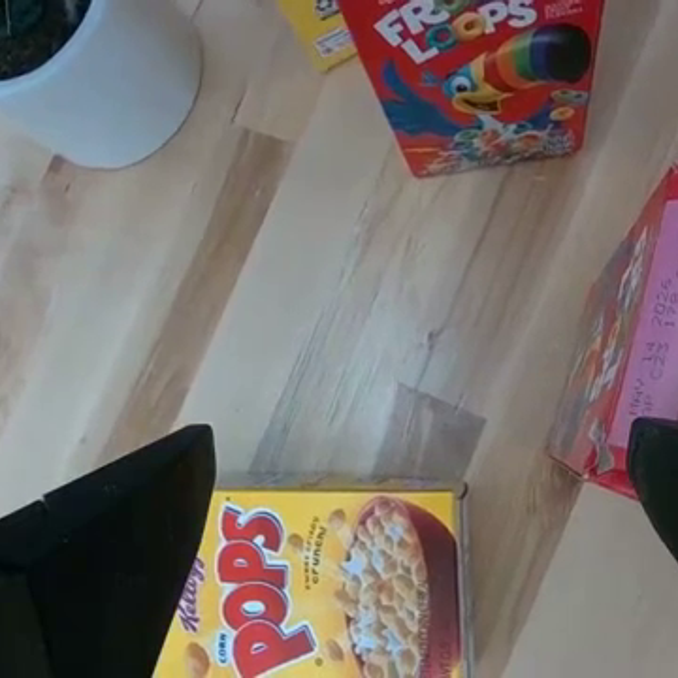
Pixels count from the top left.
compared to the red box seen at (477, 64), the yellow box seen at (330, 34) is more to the left in this shot.
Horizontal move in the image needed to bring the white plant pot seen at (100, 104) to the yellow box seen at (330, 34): right.
